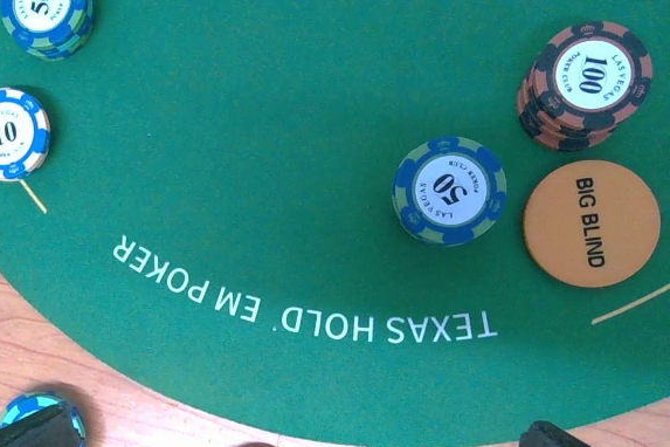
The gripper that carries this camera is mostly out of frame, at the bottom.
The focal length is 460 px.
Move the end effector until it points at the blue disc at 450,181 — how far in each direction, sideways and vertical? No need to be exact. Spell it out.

Right five centimetres, up three centimetres.

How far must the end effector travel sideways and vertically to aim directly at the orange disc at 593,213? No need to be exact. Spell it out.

Right eleven centimetres, up two centimetres.

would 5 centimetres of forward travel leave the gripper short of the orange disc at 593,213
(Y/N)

Y.

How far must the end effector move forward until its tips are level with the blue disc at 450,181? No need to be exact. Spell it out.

Ten centimetres.

